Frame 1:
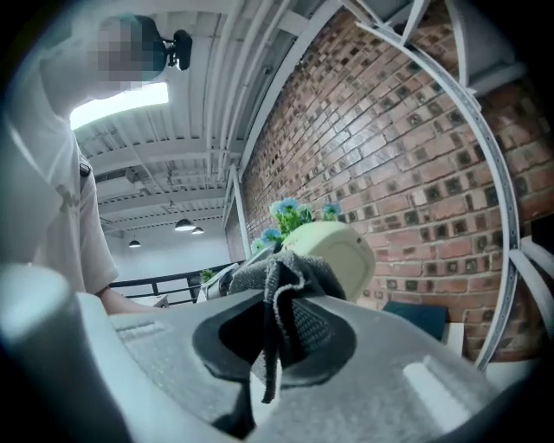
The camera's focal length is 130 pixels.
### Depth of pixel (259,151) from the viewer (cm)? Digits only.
140.1

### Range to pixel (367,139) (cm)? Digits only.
41.4

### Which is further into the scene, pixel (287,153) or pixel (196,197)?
pixel (196,197)

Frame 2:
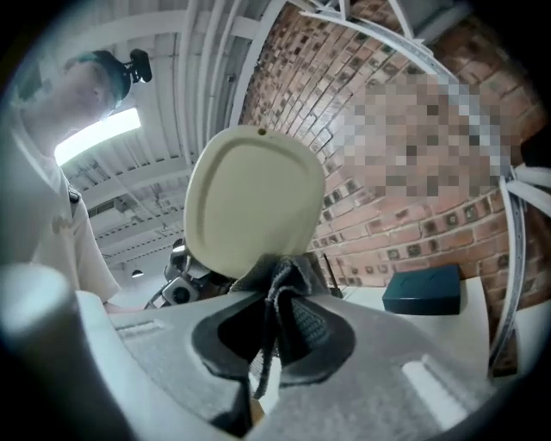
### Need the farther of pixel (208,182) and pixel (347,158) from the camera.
pixel (347,158)

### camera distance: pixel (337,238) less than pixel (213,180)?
no

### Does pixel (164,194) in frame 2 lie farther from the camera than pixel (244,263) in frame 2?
yes

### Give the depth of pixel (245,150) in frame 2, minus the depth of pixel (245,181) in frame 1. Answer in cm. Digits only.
-194.9

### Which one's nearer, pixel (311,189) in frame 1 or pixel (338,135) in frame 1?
pixel (338,135) in frame 1

